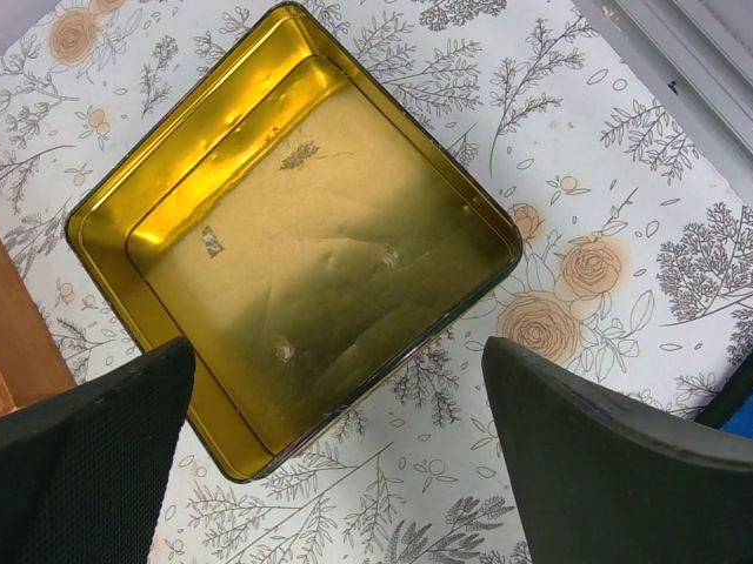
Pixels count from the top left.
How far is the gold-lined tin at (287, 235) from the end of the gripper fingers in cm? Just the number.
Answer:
14.8
